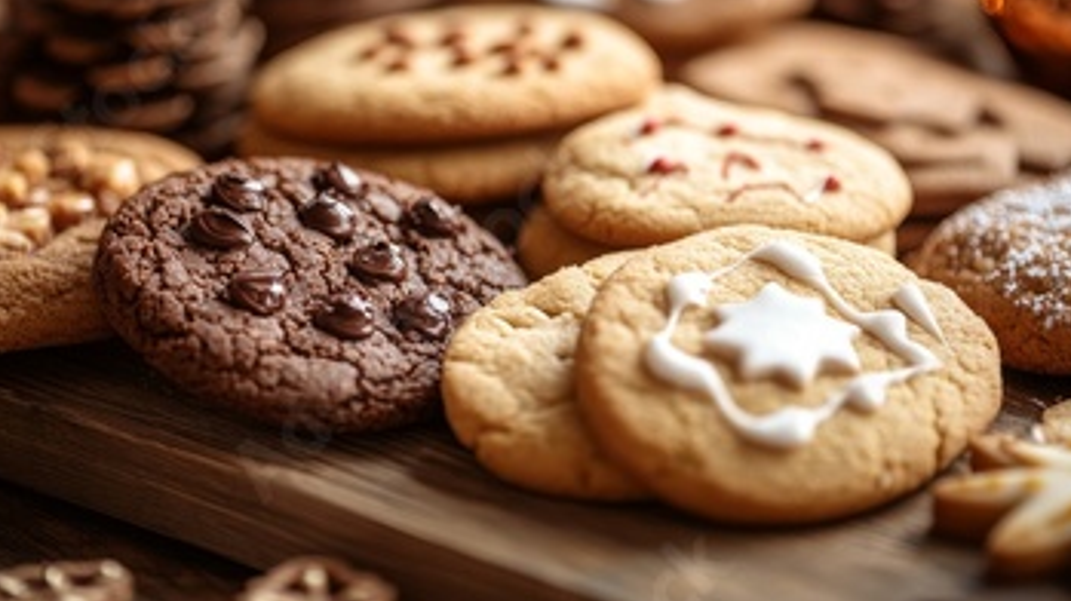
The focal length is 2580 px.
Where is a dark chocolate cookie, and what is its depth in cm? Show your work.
Pixel: (299, 289)
Edge pixels: (96, 268), (523, 283)
Apparent size = sqrt((523 - 96)^2 + (283 - 268)^2) = 427 px
Physical size: about 7.0 cm
Distance from the camera = focal length * physical size / apparent size = 2580 * 7.0 / 427 = 42.3 cm
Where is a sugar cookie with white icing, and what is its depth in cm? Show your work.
Pixel: (781, 375)
Edge pixels: (578, 363), (998, 387)
Apparent size = sqrt((998 - 578)^2 + (387 - 363)^2) = 421 px
Physical size: about 6.4 cm
Distance from the camera = focal length * physical size / apparent size = 2580 * 6.4 / 421 = 39.2 cm
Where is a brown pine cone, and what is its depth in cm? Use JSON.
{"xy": [127, 26], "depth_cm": 51.6}
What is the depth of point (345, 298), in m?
0.416
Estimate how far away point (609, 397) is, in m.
0.386
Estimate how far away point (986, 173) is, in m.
0.489
